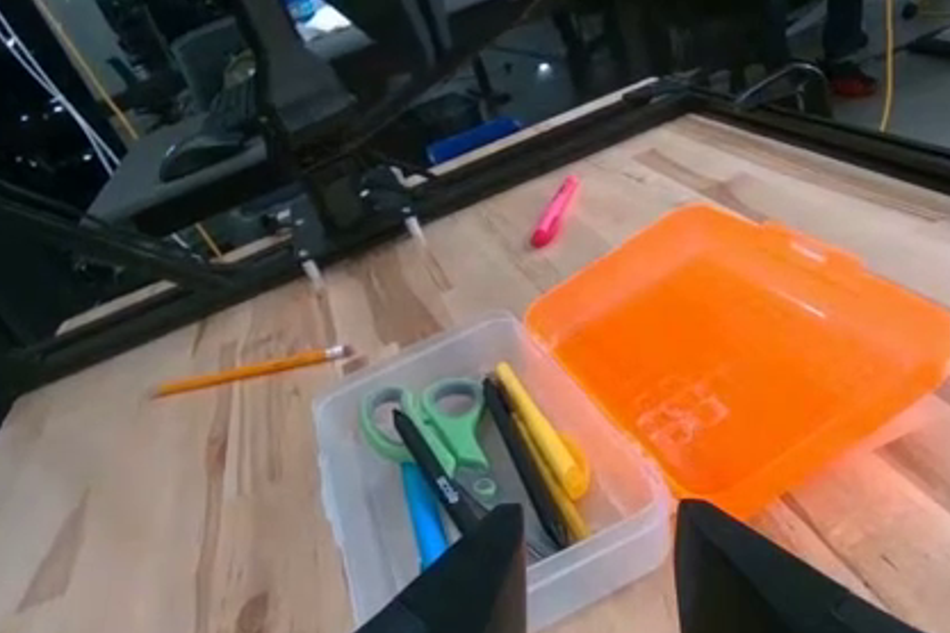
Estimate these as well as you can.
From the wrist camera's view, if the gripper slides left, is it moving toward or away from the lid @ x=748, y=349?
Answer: away from
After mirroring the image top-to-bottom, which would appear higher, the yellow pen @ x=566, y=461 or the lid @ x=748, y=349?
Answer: the yellow pen
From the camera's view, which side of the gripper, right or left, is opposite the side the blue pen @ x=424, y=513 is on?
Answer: right
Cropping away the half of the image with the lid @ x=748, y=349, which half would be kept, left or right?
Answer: left
